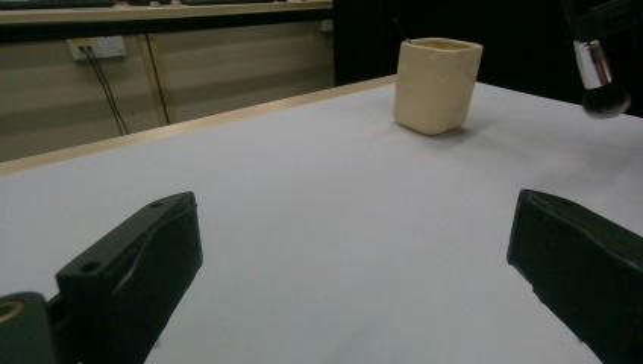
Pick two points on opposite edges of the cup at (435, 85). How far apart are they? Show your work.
Real size ≈ 9.9 cm
Edge pixels: (396, 79), (473, 92)
Apparent size = √((473 - 396)² + (92 - 79)²) = 78 px
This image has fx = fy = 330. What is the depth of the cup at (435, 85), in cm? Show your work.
Distance from the camera = focal length × real size / apparent size = 330 × 9.9 / 78 = 41.9 cm
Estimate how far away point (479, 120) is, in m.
0.483
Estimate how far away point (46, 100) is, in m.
1.137
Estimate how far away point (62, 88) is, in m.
1.156
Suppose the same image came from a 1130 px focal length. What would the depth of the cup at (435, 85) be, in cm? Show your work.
Distance from the camera = focal length × real size / apparent size = 1130 × 9.9 / 78 = 143.4 cm
